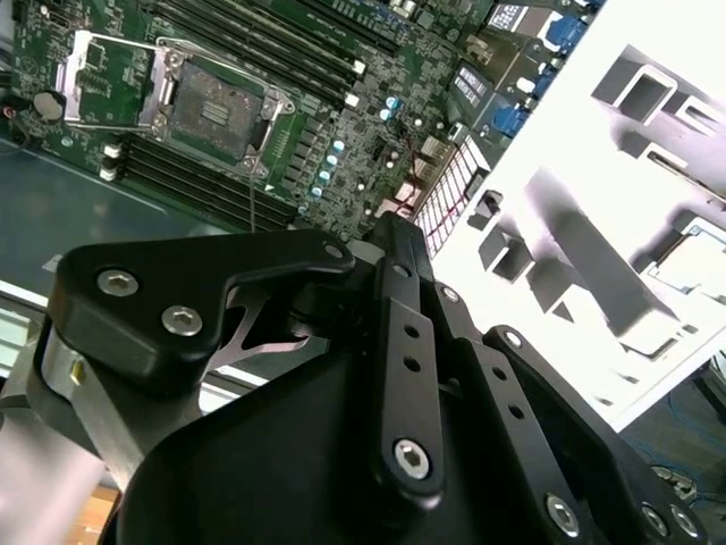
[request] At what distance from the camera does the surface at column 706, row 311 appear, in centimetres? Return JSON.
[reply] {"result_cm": 43.3}
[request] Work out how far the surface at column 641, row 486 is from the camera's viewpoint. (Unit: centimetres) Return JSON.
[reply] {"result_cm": 8.4}
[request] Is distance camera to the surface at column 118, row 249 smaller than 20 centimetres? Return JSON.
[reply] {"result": true}
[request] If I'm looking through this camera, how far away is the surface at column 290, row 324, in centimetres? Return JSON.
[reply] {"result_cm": 11.1}
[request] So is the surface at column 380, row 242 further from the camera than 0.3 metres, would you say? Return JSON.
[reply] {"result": false}
